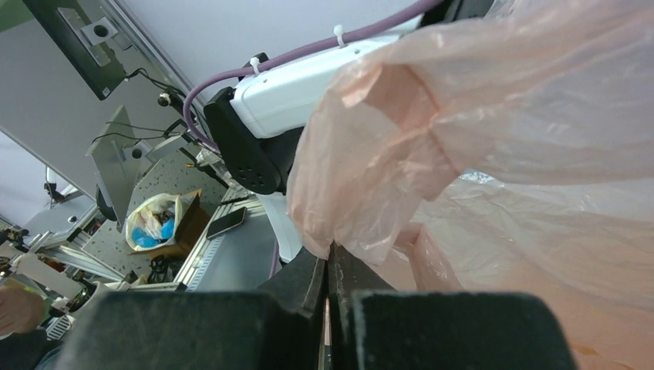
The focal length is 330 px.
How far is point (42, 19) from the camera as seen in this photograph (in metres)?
0.595

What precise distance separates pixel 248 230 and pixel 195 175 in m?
1.592

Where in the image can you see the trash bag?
(493, 123)

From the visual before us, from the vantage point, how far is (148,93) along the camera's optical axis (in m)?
0.904

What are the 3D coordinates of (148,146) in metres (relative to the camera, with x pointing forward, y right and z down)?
(0.917, -0.503, -0.116)

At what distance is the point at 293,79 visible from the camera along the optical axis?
27.0cm

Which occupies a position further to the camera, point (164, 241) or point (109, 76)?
point (164, 241)

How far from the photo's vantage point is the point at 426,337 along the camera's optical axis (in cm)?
3.1

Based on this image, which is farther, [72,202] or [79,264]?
[72,202]

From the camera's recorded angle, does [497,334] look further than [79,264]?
No

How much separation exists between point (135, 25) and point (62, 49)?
0.482 feet

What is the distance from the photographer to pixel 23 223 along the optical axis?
2.389 metres

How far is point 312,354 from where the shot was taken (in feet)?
0.208

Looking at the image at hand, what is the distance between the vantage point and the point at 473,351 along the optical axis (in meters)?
0.030

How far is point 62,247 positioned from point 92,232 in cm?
16.2

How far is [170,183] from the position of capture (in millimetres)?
2256

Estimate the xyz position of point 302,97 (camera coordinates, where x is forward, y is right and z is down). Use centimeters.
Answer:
(27.9, -2.3, -7.6)

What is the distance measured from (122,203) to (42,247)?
5.303ft
